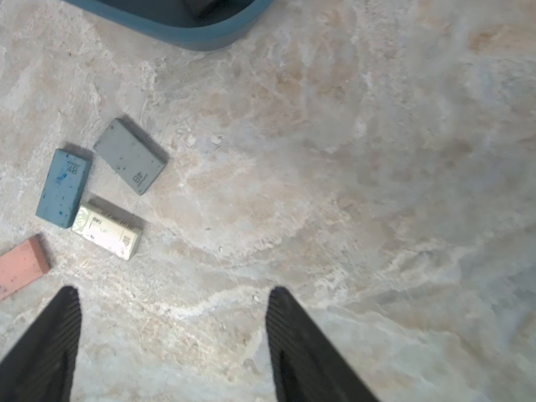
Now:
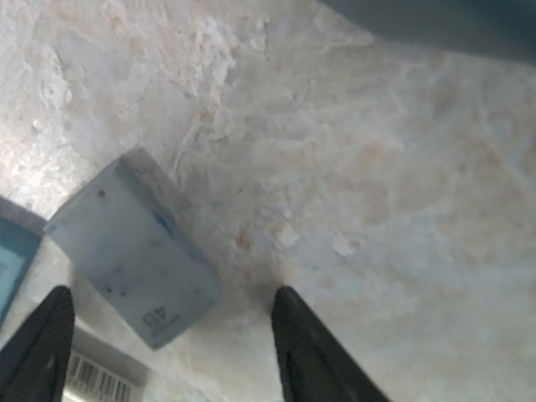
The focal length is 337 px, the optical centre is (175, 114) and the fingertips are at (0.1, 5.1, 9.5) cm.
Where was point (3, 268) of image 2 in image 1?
[78, 166]
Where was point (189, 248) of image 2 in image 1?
[148, 147]
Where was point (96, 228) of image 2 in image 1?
[111, 141]
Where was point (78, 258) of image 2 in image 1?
[105, 156]
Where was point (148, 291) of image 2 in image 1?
[133, 165]
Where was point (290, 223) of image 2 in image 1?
[191, 133]
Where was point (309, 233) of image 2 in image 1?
[200, 136]
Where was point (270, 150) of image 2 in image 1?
[176, 104]
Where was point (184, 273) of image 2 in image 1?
[146, 154]
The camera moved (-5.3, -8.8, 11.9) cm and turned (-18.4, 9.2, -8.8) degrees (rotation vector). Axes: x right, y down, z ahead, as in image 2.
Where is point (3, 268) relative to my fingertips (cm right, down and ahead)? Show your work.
Match in image 1: (78, 166)
Lens distortion: small
With the camera's turn undone = (78, 166) rotated by (18.4, -9.2, 8.8) degrees = (16, 36)
Shift in y = 36 - 268 = -232 px
Pixels from centre = 36 - 114 = -78 px
Depth = (focal length * move down - pixels from centre * move ahead) / shift = (337 * (-8.8) - (-78) * 11.9) / (-232) = (-2965.6 - (-928.2)) / (-232) = -2037.4 / (-232) = 8.8 cm
Right of the camera: about -4.5 cm
Down from the camera: about 3.8 cm
From the fingertips = (right, down, depth) - fingertips = (-4.5, 3.8, 8.8) - (0.1, 5.1, 9.5) = (-4.6, -1.3, -0.7) cm
If I closed now, would that point be between the fingertips? maybe
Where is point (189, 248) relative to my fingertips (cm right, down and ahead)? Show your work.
Match in image 1: (148, 147)
Lens distortion: small
With the camera's turn undone = (148, 147) rotated by (18.4, -9.2, 8.8) degrees = (94, 28)
Shift in y = 28 - 248 = -220 px
Pixels from centre = 28 - 114 = -86 px
Depth = (focal length * move down - pixels from centre * move ahead) / shift = (337 * (-8.8) - (-86) * 11.9) / (-220) = (-2965.6 - (-1023.4)) / (-220) = -1942.2 / (-220) = 8.8 cm
Right of the camera: about 0.4 cm
Down from the camera: about 3.3 cm
From the fingertips = (right, down, depth) - fingertips = (0.4, 3.3, 8.8) - (0.1, 5.1, 9.5) = (0.3, -1.8, -0.7) cm
If I closed now, would that point be between the fingertips? no
